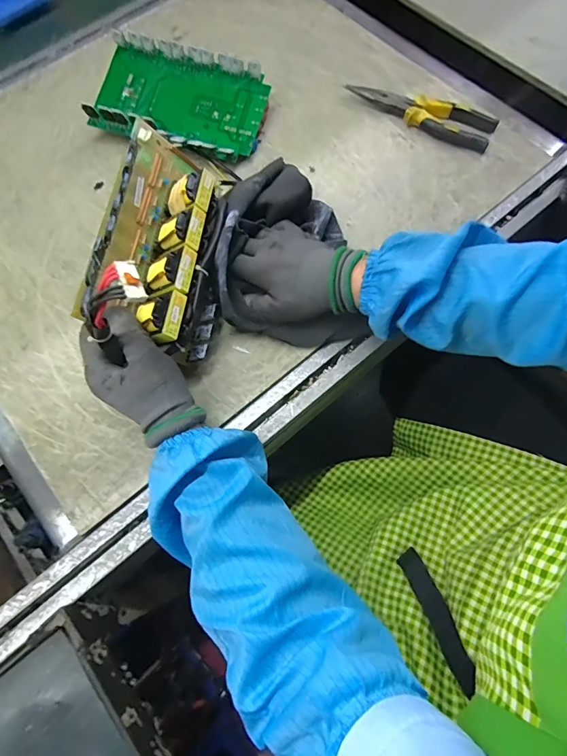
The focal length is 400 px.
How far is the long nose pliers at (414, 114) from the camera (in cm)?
53.3
